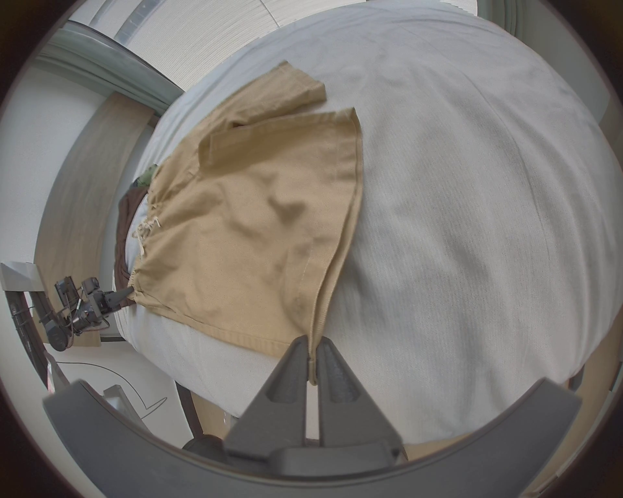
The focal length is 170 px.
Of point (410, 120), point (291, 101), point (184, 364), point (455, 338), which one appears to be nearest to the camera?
point (455, 338)

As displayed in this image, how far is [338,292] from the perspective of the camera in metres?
0.14

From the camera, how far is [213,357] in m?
0.18

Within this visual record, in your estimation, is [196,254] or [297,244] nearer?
[297,244]

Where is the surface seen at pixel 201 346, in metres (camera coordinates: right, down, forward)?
(-0.157, 0.139, 0.192)

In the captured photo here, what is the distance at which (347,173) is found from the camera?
0.14m

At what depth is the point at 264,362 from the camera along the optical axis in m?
0.15

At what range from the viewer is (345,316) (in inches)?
5.17

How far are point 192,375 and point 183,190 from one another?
12.17 inches

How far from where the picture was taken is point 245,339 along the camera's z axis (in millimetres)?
149

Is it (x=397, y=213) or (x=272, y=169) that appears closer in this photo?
(x=397, y=213)

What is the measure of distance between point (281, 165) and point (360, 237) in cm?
11.1

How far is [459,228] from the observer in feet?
0.35

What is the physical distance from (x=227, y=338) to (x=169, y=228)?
0.722 ft

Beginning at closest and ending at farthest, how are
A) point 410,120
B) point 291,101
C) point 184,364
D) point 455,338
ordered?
point 455,338 < point 410,120 < point 291,101 < point 184,364

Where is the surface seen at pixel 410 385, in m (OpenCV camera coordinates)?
(0.081, 0.110, 0.099)

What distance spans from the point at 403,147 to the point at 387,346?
17.5 cm

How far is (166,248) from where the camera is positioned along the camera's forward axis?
0.733ft

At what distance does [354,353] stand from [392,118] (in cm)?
22.9

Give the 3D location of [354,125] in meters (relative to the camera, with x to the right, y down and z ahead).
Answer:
(0.044, -0.127, 0.145)

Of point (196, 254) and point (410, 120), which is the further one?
point (196, 254)

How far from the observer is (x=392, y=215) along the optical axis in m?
0.13

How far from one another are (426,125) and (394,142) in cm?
4.1
